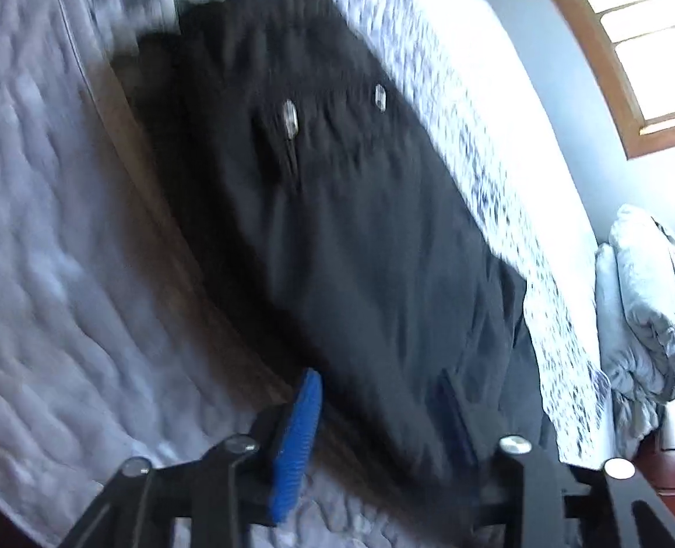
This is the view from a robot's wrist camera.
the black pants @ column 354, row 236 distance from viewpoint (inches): 7
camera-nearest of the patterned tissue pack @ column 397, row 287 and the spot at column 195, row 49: patterned tissue pack not found
